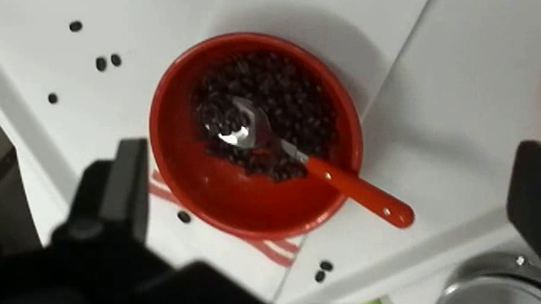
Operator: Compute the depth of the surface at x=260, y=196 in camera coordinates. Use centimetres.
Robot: The surface at x=260, y=196 sits about 56.1 centimetres away.
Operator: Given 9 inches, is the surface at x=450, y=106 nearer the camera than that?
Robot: no
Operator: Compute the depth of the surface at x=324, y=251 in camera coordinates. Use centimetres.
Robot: I'd say 59.6 centimetres.
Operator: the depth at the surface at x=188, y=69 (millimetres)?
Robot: 514 millimetres.
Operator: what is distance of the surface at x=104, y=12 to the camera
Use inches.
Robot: 22.0 inches.
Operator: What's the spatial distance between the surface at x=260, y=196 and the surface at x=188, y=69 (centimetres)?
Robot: roughly 12.4 centimetres
